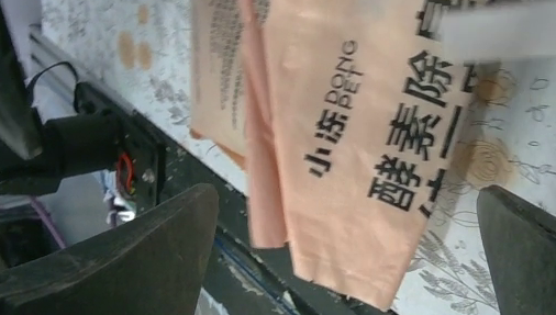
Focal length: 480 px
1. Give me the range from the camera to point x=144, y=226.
Close to 109 millimeters.
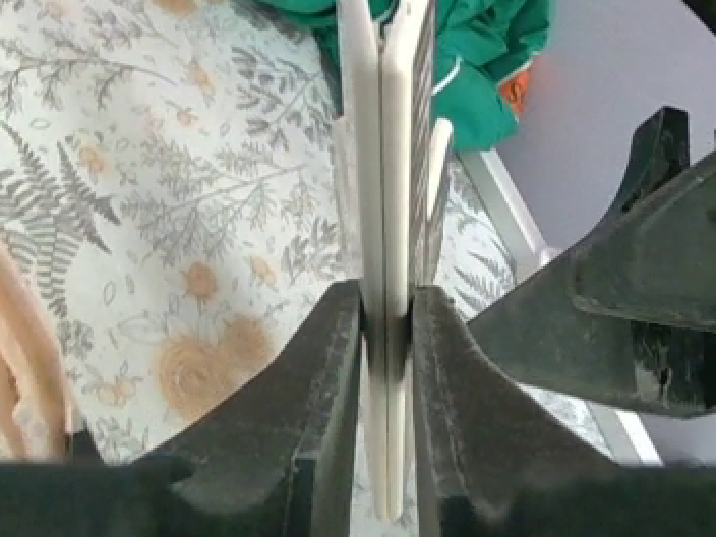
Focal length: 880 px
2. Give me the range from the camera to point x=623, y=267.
Close to 175 millimeters.
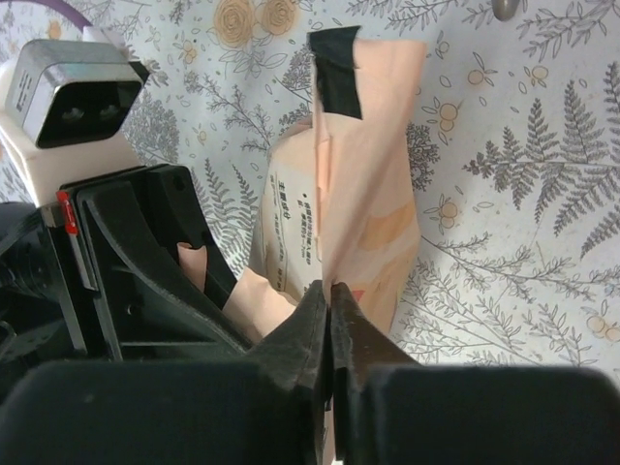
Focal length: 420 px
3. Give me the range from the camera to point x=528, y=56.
Close to 222 millimeters.
